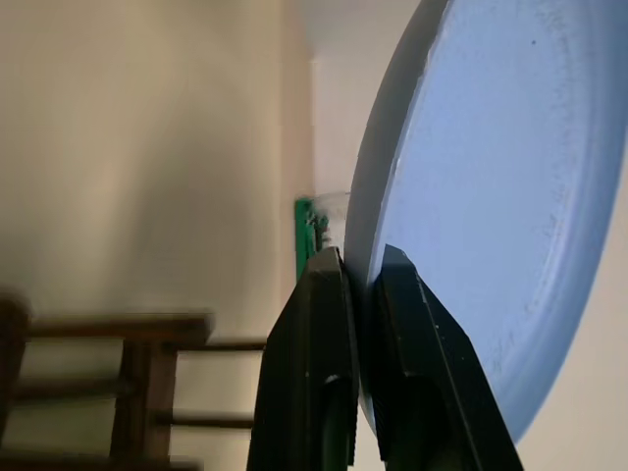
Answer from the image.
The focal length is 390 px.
Q: Depth to the point at (442, 240), please. A rough figure will do.
A: 12 cm
Q: The point at (612, 59) vs the point at (118, 374): is the first one farther from the camera?
A: no
Q: Tell me the distance from the viewpoint to the wooden dish rack at (119, 392). A rough figure will do.
A: 20 cm
Q: distance camera the point at (387, 452)
A rough figure will do.
A: 7 cm
Q: In this picture, how far from the camera is the point at (531, 276)? A rough figure will do.
A: 19 cm
